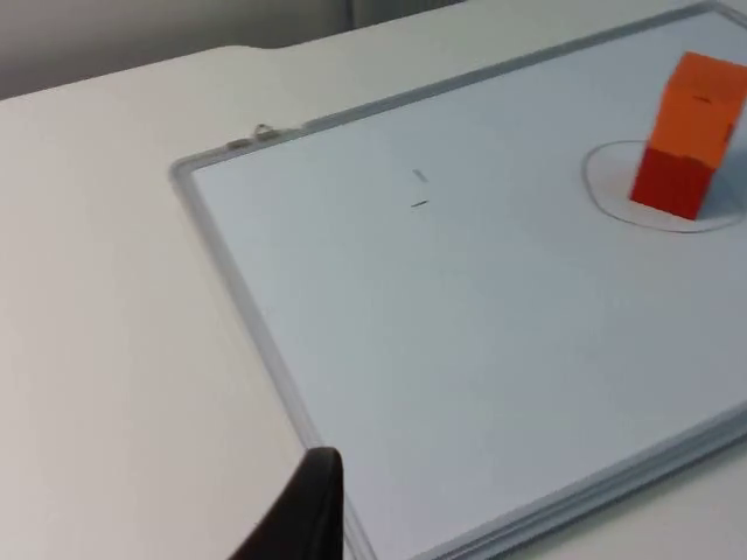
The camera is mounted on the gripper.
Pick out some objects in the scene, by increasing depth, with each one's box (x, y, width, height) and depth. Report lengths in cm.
1. orange and red block: [630, 52, 117, 167]; 47.0 cm
2. white whiteboard: [191, 13, 556, 547]; 50.4 cm

